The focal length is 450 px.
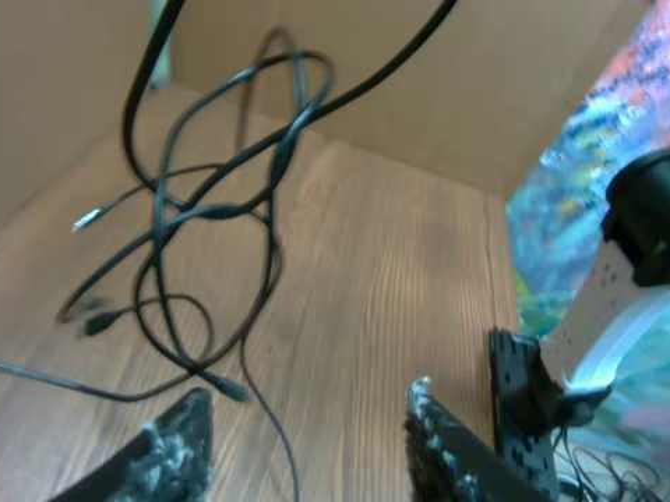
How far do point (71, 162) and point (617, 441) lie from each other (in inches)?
75.39

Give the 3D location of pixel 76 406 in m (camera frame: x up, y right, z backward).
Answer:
(-0.175, -0.292, -0.496)

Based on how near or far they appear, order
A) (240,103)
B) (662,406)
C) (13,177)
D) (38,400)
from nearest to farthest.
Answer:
(38,400)
(13,177)
(240,103)
(662,406)

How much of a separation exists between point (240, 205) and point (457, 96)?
1.582ft

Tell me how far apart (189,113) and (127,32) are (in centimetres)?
18.1

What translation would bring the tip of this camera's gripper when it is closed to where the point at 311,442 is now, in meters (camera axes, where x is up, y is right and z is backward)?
(-0.197, -0.023, -0.448)

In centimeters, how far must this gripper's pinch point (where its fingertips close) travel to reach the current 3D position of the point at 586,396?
49.2

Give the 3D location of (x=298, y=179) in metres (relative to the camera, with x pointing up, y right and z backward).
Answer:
(0.140, -0.073, -0.881)

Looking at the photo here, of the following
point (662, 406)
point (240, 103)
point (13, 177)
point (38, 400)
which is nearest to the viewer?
point (38, 400)

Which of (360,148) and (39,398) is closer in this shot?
(39,398)

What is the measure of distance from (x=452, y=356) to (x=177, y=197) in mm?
515

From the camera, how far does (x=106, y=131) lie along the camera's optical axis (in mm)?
825

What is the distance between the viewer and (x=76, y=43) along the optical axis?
665 millimetres

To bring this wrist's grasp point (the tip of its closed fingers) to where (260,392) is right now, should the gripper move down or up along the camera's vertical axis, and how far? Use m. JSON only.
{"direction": "down", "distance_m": 0.144}

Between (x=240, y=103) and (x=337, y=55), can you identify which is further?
(x=240, y=103)

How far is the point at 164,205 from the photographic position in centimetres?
71.0

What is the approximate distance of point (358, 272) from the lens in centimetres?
75.5

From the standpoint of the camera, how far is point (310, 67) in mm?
921

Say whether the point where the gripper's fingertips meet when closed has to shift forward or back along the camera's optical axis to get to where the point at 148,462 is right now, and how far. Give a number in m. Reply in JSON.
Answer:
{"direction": "back", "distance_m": 0.034}

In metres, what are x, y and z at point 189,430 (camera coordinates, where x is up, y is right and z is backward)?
(-0.030, -0.024, -0.075)

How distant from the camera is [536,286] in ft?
3.99

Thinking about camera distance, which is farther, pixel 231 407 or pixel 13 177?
pixel 13 177

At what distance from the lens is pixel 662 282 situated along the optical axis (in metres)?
0.33

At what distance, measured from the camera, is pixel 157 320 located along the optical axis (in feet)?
1.95

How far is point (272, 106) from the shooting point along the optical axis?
1.00m

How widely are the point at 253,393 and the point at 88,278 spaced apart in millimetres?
280

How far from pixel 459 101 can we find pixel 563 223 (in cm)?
40.0
